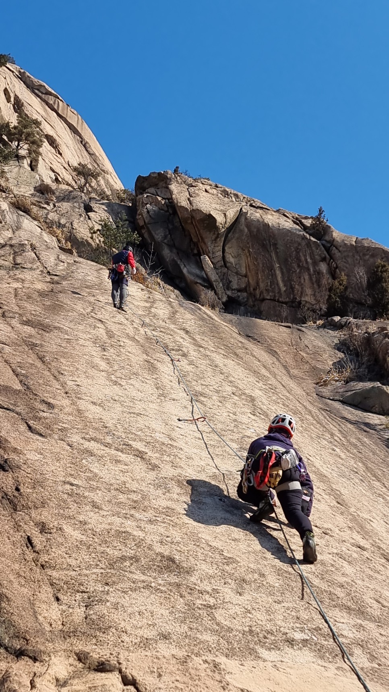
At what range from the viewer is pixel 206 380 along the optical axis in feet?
29.9

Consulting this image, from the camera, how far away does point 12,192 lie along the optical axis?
18266mm

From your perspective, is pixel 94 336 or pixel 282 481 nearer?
pixel 282 481

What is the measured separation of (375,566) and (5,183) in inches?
725

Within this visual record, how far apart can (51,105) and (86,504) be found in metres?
39.5

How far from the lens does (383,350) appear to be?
13.9 metres

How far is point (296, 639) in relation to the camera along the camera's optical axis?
348 cm

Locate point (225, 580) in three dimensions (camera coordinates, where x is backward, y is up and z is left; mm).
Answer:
(-3848, -1683, -221)

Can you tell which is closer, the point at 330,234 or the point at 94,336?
the point at 94,336

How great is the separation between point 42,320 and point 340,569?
5688mm

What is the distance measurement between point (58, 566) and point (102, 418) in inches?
105

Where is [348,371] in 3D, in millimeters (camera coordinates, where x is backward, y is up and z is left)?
(-13758, -657, -3958)

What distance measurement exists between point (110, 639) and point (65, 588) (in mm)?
464

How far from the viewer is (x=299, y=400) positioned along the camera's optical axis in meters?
10.9

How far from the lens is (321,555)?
4973 mm

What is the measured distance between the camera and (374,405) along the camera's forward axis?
12.1 m

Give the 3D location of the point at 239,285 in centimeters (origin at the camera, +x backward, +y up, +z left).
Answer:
(-2264, 255, -192)

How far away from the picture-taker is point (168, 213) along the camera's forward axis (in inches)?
960

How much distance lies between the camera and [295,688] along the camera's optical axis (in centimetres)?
299

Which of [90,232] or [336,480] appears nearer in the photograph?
[336,480]

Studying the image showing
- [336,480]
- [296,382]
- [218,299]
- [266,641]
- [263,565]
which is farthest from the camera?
[218,299]

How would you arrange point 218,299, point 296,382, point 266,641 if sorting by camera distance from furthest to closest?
1. point 218,299
2. point 296,382
3. point 266,641

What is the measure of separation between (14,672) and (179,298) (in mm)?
14386
